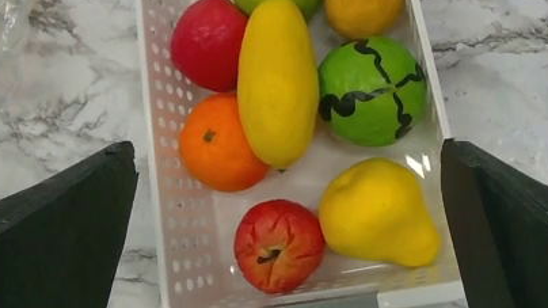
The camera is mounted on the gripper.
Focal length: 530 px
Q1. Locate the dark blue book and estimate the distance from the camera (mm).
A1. not visible

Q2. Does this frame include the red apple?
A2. yes

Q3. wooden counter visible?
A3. no

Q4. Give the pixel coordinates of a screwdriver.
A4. screwdriver not visible

